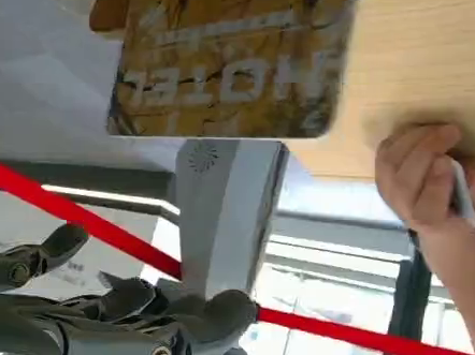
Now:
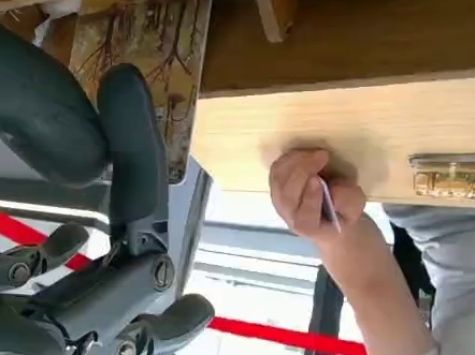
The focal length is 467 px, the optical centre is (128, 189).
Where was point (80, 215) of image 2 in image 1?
[142, 202]
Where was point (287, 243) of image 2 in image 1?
[365, 237]
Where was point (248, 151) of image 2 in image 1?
[347, 128]
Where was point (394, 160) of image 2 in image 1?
out of view
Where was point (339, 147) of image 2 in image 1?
[471, 121]
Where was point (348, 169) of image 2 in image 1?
out of view
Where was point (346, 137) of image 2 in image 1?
out of view
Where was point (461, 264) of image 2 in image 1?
out of view
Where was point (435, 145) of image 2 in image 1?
out of view
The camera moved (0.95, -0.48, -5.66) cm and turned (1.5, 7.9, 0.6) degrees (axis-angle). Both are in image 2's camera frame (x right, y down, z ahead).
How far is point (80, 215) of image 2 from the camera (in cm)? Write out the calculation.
In image 1: (142, 202)
Lens distortion: small
Corrected for the turn = (142, 202) rotated by (-1.5, -7.9, -0.6) degrees = (78, 215)
Parallax in x = 78 - 80 = -2 px, too small to triangulate
Depth ≈ 331.4 cm
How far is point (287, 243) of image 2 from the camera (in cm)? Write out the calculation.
In image 1: (365, 237)
Lens distortion: small
Corrected for the turn = (365, 237) rotated by (-1.5, -7.9, -0.6) degrees = (290, 244)
Parallax in x = 290 - 287 = 3 px, too small to triangulate
Depth ≈ 339.5 cm
